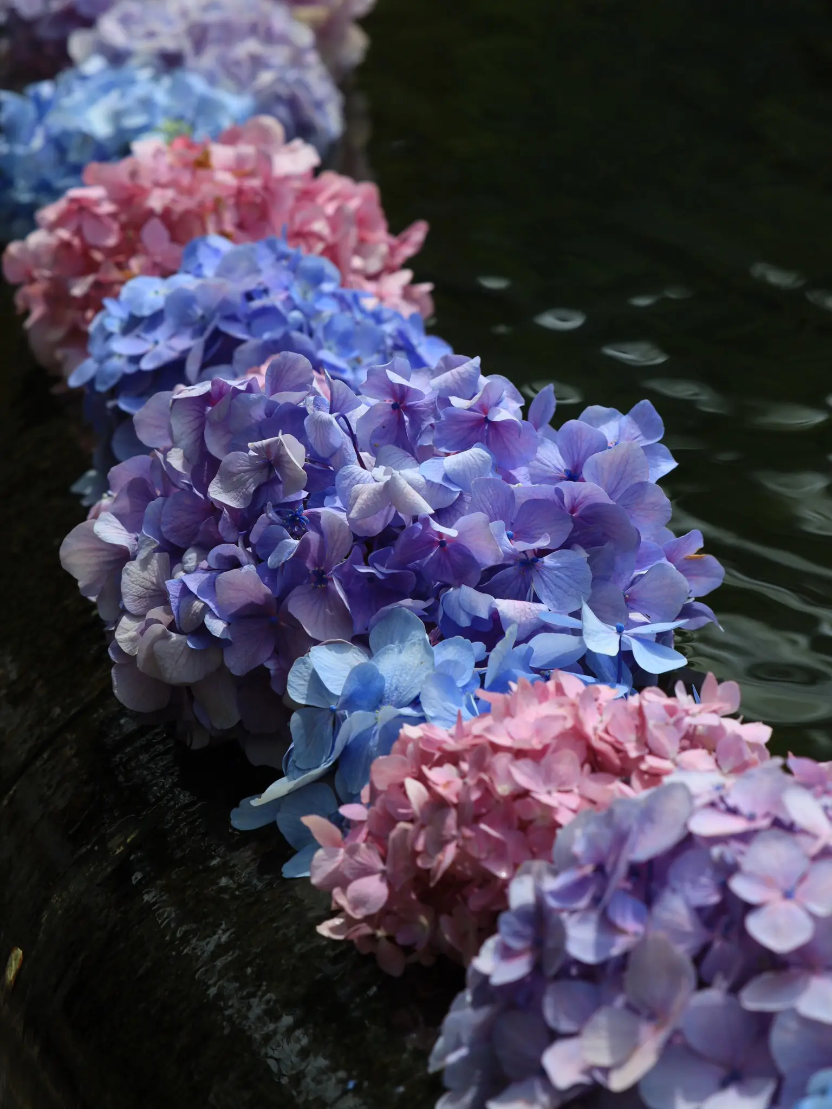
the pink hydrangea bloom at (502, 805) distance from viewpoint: 0.577 metres
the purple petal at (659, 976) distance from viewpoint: 0.514 metres
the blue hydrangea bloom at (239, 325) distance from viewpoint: 0.844 metres
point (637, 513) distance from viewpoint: 0.669 metres
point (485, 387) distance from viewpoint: 0.676 metres
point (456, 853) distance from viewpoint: 0.575 metres
